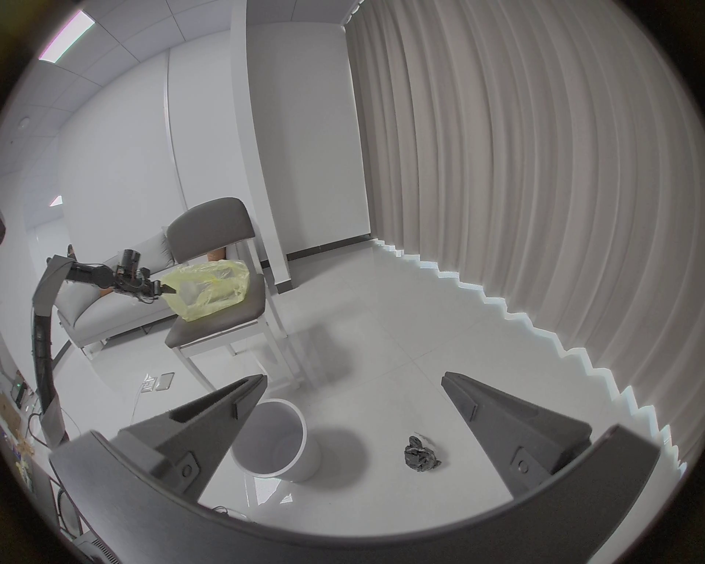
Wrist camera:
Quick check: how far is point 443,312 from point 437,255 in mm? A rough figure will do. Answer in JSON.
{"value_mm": 613}

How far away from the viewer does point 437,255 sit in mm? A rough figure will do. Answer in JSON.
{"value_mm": 1494}

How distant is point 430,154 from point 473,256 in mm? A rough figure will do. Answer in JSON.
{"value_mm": 809}

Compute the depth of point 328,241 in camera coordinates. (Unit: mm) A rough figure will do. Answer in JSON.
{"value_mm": 2266}

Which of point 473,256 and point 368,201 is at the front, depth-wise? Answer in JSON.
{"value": "point 473,256"}

